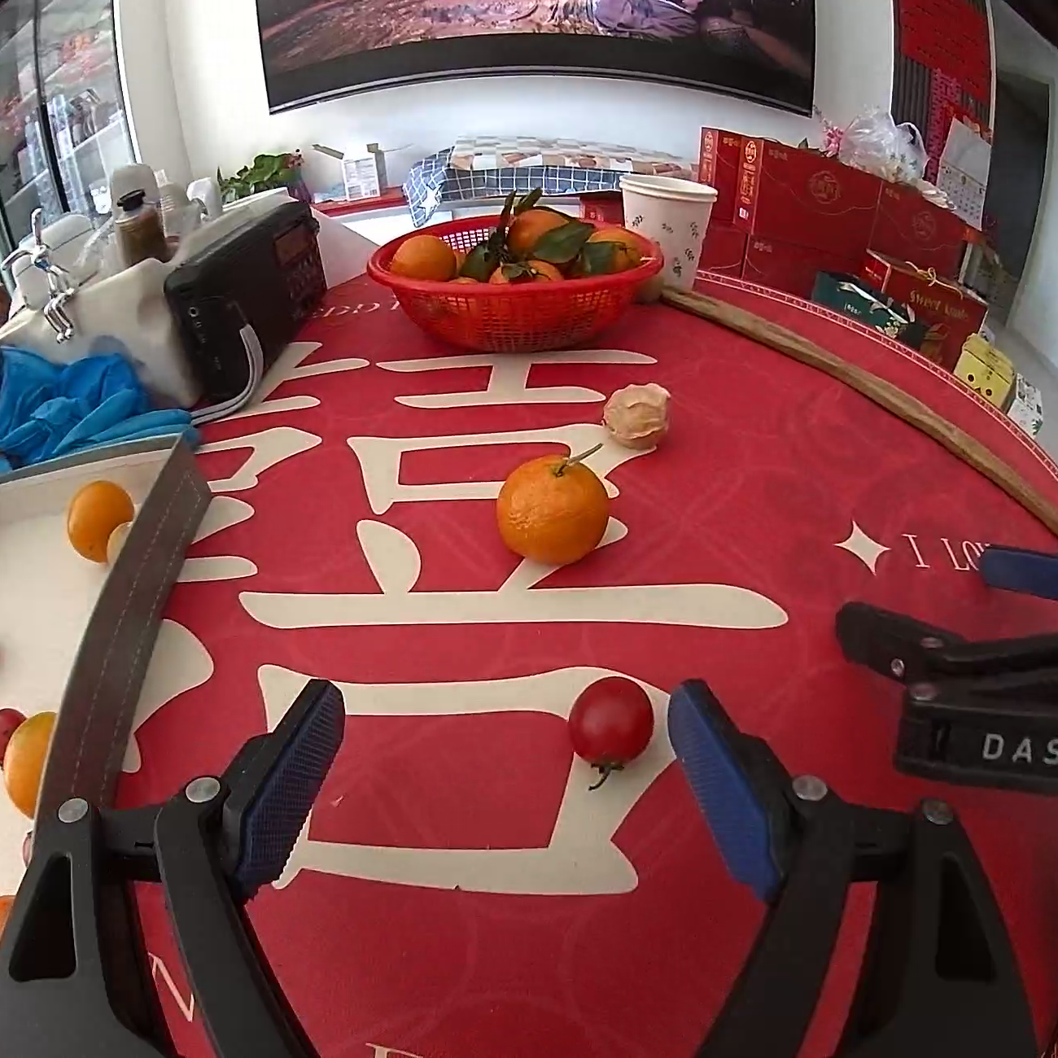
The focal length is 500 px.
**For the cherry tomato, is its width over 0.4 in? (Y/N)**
Y

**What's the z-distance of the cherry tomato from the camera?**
4.4 in

